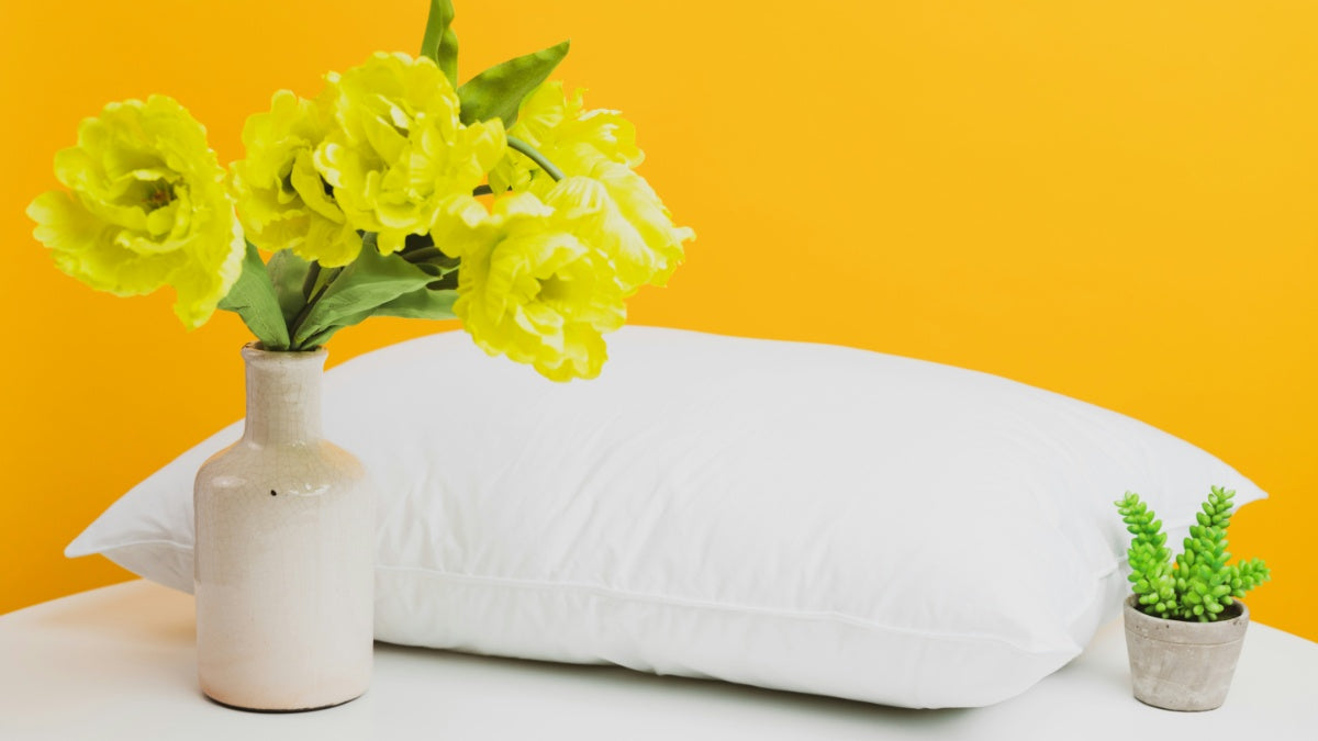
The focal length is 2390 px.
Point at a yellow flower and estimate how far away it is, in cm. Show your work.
Pixel: (144, 209)
Edge pixels: (84, 122), (212, 312)
Size in the image = sqrt((212 - 84)^2 + (312 - 122)^2) = 229 px
Actual size ≈ 10.6 cm
Depth = focal length * actual size / size in the image = 2390 * 10.6 / 229 = 110.6 cm
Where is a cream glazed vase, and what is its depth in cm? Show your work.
Pixel: (283, 552)
Edge pixels: (281, 352), (283, 708)
Size in the image = sqrt((283 - 281)^2 + (708 - 352)^2) = 356 px
Actual size ≈ 18.4 cm
Depth = focal length * actual size / size in the image = 2390 * 18.4 / 356 = 123.5 cm
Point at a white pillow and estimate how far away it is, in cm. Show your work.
Pixel: (730, 512)
Edge pixels: (131, 493), (1257, 493)
Size in the image = 1257 - 131 = 1126 px
Actual size ≈ 62.8 cm
Depth = focal length * actual size / size in the image = 2390 * 62.8 / 1126 = 133.3 cm
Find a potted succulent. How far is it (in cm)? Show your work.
Pixel: (1185, 605)
Edge pixels: (1185, 708), (1214, 486)
Size in the image = sqrt((1214 - 1185)^2 + (708 - 486)^2) = 224 px
Actual size ≈ 12.3 cm
Depth = focal length * actual size / size in the image = 2390 * 12.3 / 224 = 131.2 cm
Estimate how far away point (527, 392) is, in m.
1.407
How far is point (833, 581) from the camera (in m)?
1.271
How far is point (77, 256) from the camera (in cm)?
110.8
